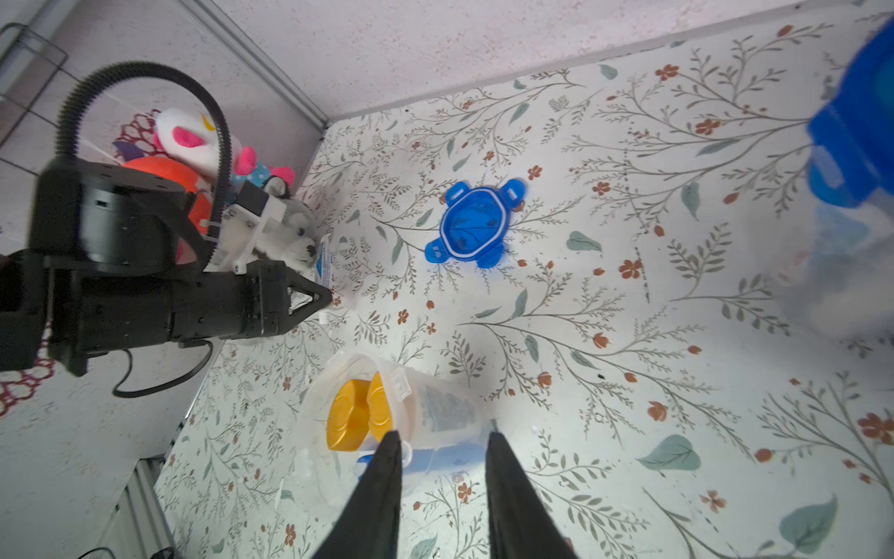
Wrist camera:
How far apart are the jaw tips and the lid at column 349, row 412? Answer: 13 cm
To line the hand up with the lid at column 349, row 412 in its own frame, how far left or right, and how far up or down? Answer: left by 6 cm / down by 8 cm
